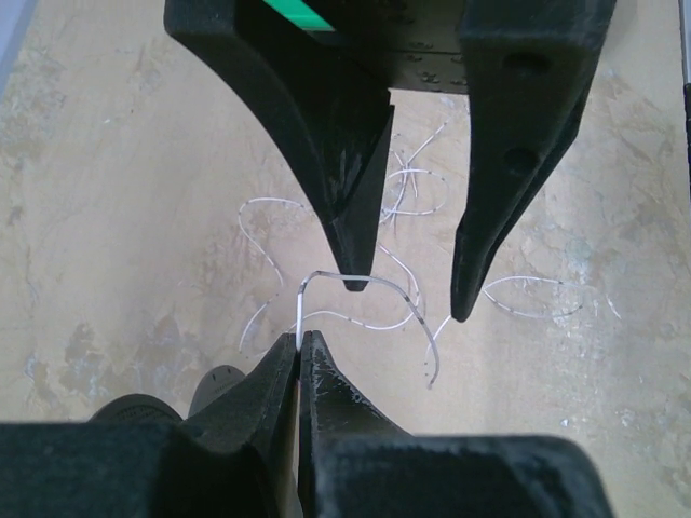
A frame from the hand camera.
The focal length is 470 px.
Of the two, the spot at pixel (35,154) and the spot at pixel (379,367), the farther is the spot at pixel (35,154).
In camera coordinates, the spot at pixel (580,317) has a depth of thirty-eight centimetres.
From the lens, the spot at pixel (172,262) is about forty-three centimetres away.
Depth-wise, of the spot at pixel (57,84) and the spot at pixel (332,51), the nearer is the spot at pixel (332,51).
